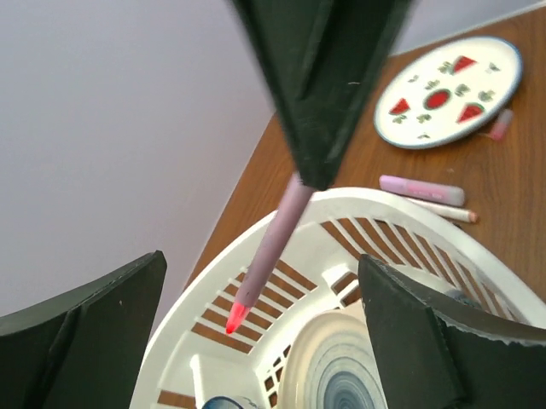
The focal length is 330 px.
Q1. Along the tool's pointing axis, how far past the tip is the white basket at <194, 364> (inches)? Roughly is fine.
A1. 2 inches

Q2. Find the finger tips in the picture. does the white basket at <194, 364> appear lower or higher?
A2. lower

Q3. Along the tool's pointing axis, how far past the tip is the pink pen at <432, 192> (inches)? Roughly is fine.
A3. 8 inches

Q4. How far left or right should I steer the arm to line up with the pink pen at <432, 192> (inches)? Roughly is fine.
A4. 8 inches right

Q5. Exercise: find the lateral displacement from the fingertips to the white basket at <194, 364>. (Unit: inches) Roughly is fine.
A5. 4 inches left

